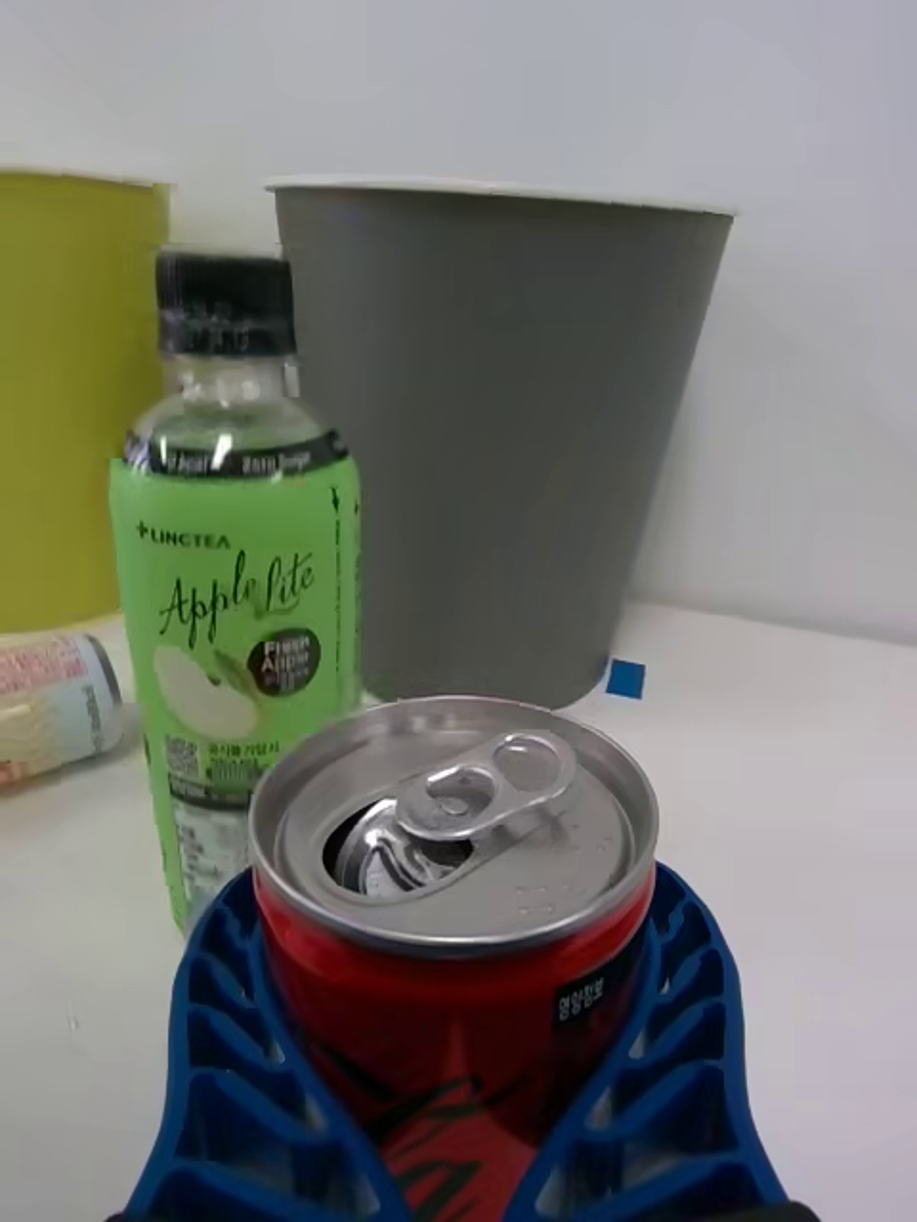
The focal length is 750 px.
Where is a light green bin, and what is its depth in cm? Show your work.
Location: (67, 380)
Edge pixels: (84, 178), (84, 621)
Size in the image = 621 − 178 = 443 px
Actual size ≈ 22.7 cm
Depth = focal length × actual size / size in the image = 750 × 22.7 / 443 = 38.4 cm
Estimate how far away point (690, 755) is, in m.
0.354
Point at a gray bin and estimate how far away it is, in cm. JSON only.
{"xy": [514, 440], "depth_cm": 29.2}
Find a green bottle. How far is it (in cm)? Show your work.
Location: (239, 650)
Edge pixels: (122, 599), (357, 572)
Size in the image = √((357 − 122)² + (599 − 572)²) = 237 px
Actual size ≈ 5.8 cm
Depth = focal length × actual size / size in the image = 750 × 5.8 / 237 = 18.4 cm
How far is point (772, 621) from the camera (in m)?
0.489
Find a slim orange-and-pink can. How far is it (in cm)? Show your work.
Location: (48, 711)
Edge pixels: (63, 632), (63, 766)
Size in the image = 766 − 632 = 134 px
Actual size ≈ 5.5 cm
Depth = focal length × actual size / size in the image = 750 × 5.5 / 134 = 30.8 cm
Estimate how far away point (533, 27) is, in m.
0.385
